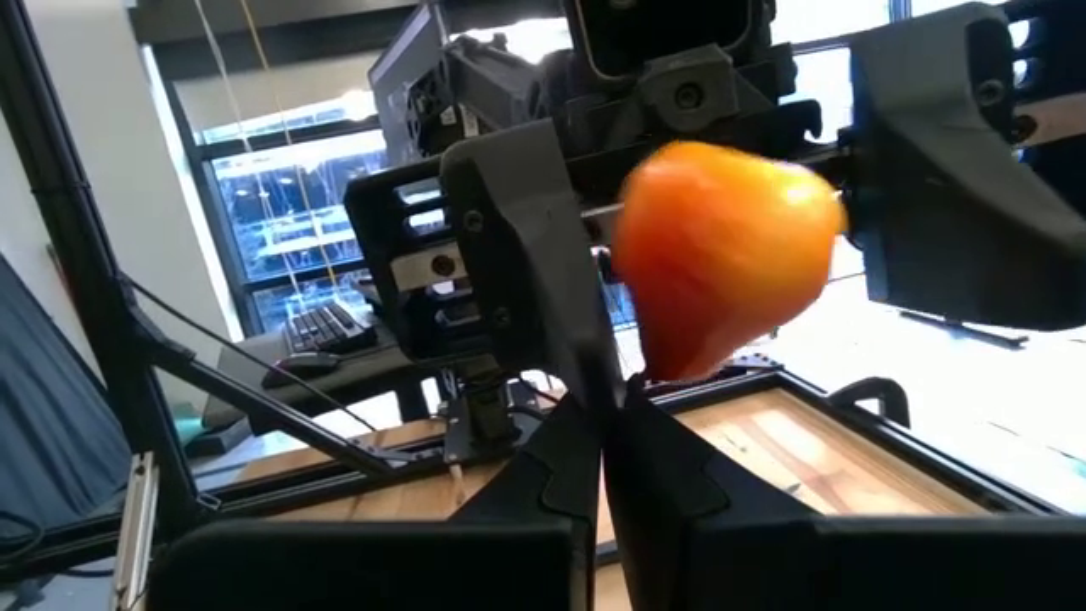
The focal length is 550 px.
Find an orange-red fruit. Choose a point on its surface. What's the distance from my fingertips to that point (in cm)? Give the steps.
Where the fingertips would meet: at (606, 398), depth ≈ 10.9 cm
Orange-red fruit: at (733, 214), depth ≈ 8.2 cm
Ahead = object depth − fingertip depth = 8.2 − 10.9 = -2.7 cm
Right of the fingertips ≈ 1.7 cm
Down from the fingertips ≈ -3.2 cm
Total distance = √(ahead² + right² + down²) = √((-2.7)² + 1.7² + (-3.2)²) = 4.5 cm
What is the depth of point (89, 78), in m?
2.75
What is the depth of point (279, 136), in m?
3.15
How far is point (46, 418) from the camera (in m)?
2.36
